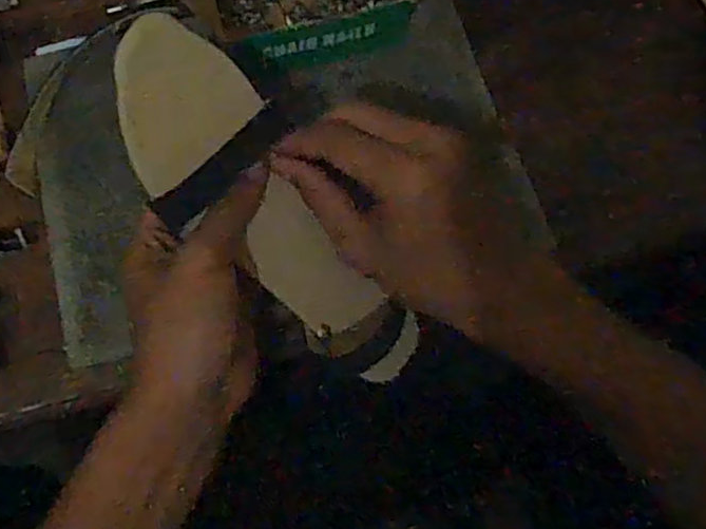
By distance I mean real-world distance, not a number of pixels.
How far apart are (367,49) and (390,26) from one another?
0.02m

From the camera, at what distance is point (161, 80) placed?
0.32 metres

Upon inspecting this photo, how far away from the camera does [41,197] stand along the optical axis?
16.16 inches

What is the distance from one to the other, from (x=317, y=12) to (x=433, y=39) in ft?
0.26

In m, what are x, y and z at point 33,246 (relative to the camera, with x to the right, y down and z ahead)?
(-0.198, -0.011, 0.405)

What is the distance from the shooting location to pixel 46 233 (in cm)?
40.8

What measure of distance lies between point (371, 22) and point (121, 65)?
185 mm

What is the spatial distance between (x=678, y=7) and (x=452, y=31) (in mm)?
160

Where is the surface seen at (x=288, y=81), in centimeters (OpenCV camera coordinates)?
(-4.1, -11.5, 42.2)

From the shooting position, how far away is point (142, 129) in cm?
32.3

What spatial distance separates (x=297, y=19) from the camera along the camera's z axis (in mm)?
438

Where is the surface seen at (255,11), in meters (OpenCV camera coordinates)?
(-0.065, -0.169, 0.441)

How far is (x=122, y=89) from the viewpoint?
31.6cm

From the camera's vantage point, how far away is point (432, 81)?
44.6 cm

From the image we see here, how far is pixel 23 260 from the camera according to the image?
1.324 ft

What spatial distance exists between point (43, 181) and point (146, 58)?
145 mm

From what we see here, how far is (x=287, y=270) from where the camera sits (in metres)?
0.41
